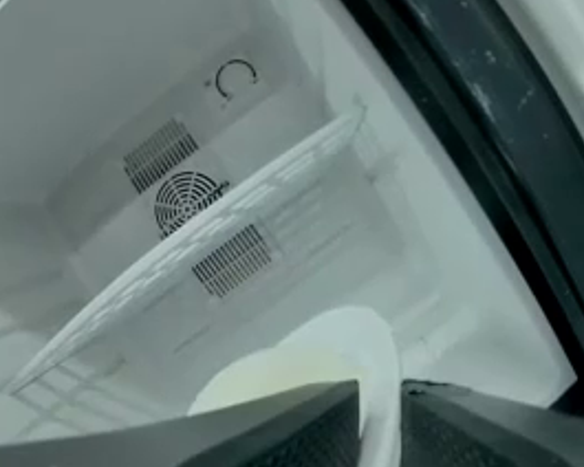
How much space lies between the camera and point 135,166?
0.38 meters

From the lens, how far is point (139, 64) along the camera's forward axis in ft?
1.01

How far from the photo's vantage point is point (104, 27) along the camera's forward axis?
9.43 inches

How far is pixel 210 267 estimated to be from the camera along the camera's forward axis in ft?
1.27

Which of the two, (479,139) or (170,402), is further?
(170,402)

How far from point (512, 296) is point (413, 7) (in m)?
0.16

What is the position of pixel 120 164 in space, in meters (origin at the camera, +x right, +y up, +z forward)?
(-0.205, 0.079, 0.386)

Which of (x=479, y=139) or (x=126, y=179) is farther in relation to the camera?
(x=126, y=179)

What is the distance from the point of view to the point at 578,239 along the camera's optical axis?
95 millimetres

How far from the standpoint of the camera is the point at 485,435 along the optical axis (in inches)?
2.46

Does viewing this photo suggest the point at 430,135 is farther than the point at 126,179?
No

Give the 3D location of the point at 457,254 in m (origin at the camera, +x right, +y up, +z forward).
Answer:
(0.110, -0.015, 0.205)

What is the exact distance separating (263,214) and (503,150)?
0.29 m

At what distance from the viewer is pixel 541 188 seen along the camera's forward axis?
0.10 m

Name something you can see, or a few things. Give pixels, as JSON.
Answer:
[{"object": "plate", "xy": [311, 371]}]

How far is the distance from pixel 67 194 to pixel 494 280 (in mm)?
466

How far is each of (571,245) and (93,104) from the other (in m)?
0.40

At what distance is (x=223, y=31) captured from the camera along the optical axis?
32.8cm
